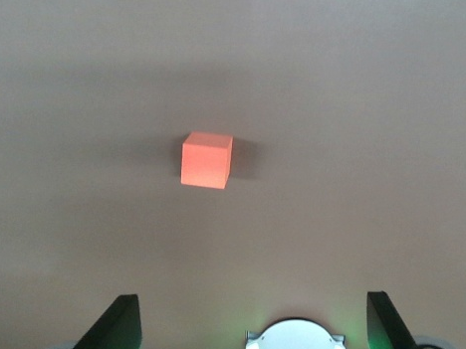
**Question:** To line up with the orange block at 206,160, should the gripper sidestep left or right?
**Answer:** left

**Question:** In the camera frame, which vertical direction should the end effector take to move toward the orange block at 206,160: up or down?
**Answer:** up

